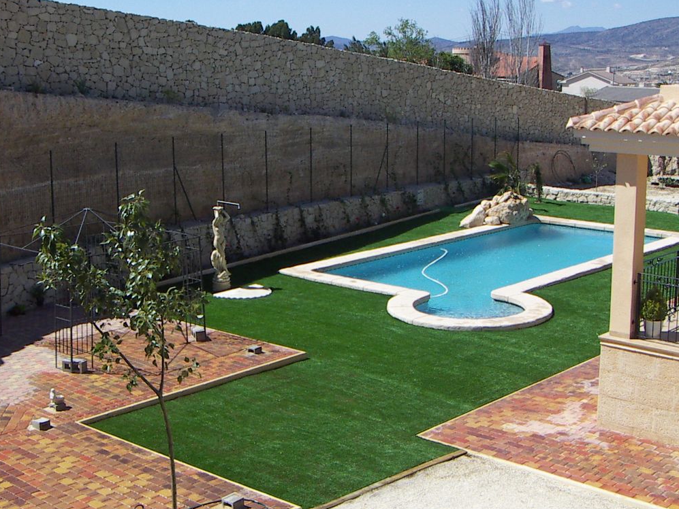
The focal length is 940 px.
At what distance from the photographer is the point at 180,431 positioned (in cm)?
1316

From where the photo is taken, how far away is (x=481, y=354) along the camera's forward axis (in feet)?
54.9

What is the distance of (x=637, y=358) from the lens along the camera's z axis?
12.9m

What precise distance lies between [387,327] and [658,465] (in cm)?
710

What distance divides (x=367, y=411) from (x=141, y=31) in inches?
557

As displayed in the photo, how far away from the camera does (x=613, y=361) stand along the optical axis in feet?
42.9

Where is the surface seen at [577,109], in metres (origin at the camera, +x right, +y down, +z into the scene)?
(10.37, -6.32, 41.69)

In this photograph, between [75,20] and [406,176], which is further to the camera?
[406,176]

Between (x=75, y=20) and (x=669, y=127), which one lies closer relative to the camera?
(x=669, y=127)

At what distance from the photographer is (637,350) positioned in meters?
12.8

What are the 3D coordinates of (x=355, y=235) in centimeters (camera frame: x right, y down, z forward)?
(48, -55, 2765)

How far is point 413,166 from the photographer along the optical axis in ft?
105

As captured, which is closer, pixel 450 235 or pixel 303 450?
pixel 303 450

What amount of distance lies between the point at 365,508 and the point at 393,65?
76.7 ft

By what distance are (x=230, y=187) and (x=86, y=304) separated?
1775cm

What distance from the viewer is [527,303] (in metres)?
19.7

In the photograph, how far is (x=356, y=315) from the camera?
1922cm

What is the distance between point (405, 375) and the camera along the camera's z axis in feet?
51.2

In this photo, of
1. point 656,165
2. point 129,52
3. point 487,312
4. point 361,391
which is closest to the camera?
point 361,391

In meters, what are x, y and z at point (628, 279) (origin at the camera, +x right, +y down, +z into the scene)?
(3.90, 0.34, 12.83)

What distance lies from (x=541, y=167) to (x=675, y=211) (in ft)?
24.1

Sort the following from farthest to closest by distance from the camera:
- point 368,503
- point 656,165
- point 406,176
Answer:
point 656,165, point 406,176, point 368,503

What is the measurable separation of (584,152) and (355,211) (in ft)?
46.9
